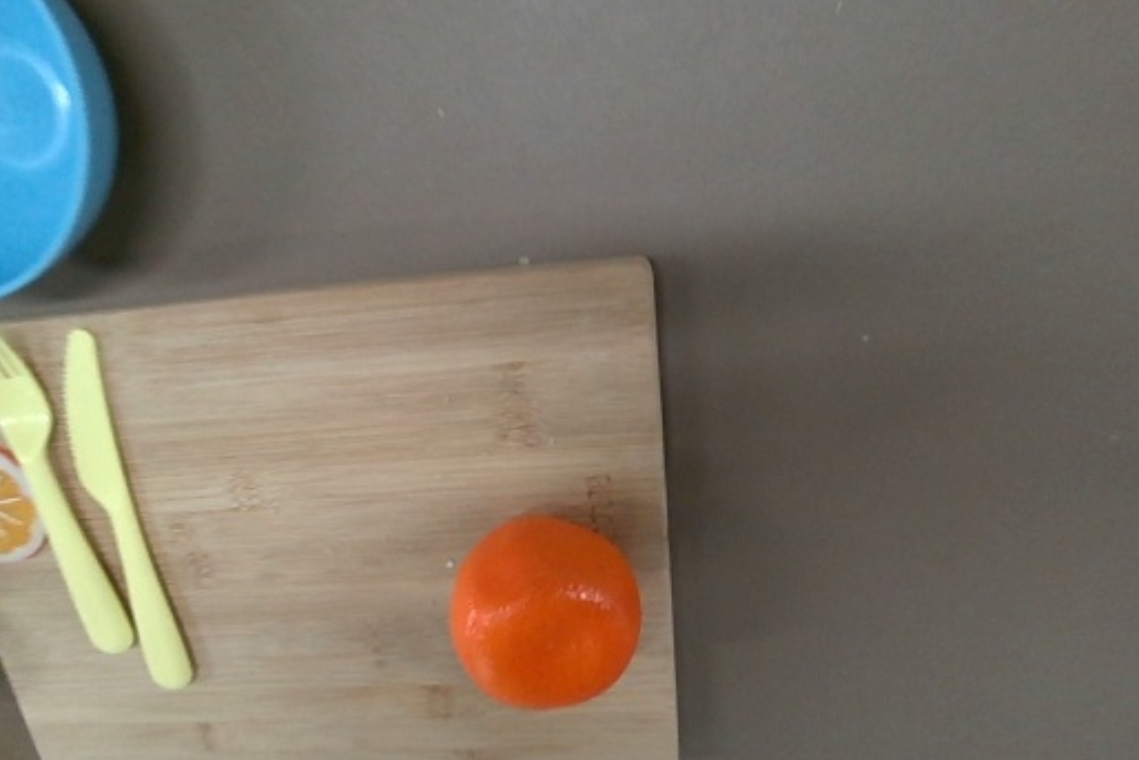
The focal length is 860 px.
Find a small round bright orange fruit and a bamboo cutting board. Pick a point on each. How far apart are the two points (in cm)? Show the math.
Small round bright orange fruit: pixel (544, 619), depth ~ 30.7 cm
Bamboo cutting board: pixel (326, 442), depth ~ 36.1 cm
Offset in the image plane ~ 11.1 cm
Depth offset = 36.1 - 30.7 = 5.4 cm
Distance = sqrt(offset in the image plane**2 + depth offset**2) = sqrt(11.1**2 + 5.4**2) = 12.3 cm
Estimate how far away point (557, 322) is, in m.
0.331
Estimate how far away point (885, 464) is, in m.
0.350
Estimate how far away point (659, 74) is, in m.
0.306
